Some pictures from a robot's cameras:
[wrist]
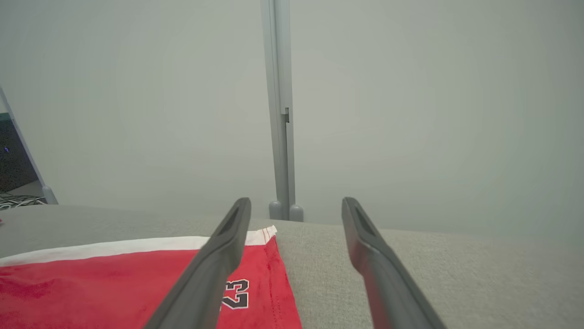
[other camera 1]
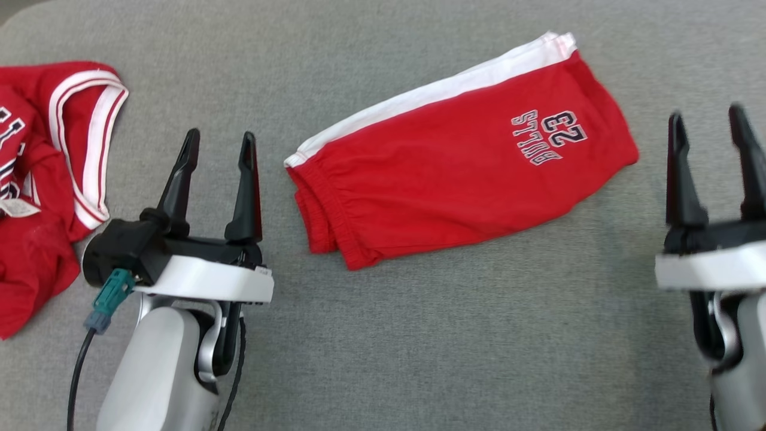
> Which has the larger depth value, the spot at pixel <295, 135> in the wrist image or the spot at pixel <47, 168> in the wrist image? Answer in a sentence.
Of the spot at pixel <295, 135> in the wrist image and the spot at pixel <47, 168> in the wrist image, the camera is farther from the spot at pixel <47, 168> in the wrist image.
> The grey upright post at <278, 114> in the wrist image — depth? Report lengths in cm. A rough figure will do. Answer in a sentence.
The estimated depth of the grey upright post at <278, 114> in the wrist image from the camera is 57 cm.
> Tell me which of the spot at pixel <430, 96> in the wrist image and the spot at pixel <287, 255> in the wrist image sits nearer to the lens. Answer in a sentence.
For the spot at pixel <430, 96> in the wrist image versus the spot at pixel <287, 255> in the wrist image, closer to the camera is the spot at pixel <287, 255> in the wrist image.
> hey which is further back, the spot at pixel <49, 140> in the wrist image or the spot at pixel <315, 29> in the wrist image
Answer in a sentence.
Of the spot at pixel <49, 140> in the wrist image and the spot at pixel <315, 29> in the wrist image, the camera is farther from the spot at pixel <49, 140> in the wrist image.
